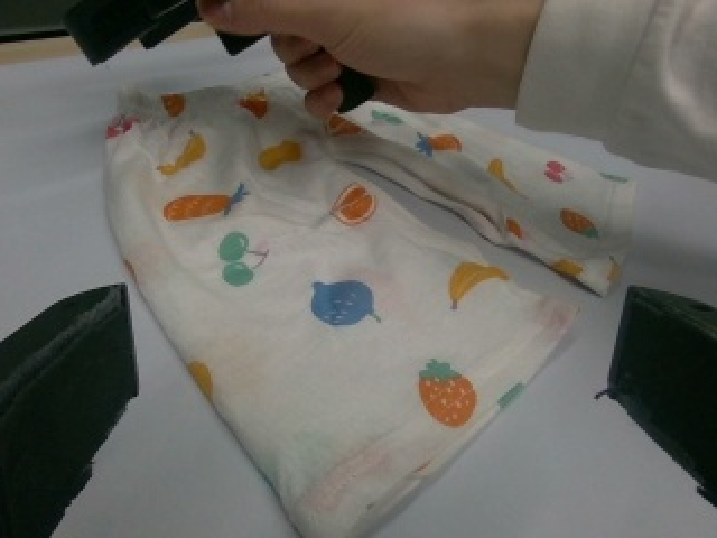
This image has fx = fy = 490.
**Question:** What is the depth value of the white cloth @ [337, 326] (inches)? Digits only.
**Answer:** 8.1

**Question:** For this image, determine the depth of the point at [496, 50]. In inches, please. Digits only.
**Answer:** 9.2

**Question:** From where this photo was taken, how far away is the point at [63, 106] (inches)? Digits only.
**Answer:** 11.9

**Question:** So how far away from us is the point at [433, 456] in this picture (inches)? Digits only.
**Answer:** 6.7

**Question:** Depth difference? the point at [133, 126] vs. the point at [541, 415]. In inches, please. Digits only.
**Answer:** 3.0

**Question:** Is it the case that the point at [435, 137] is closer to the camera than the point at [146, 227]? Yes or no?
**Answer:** no

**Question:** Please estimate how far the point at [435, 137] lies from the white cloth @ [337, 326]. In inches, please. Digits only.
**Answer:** 8.3

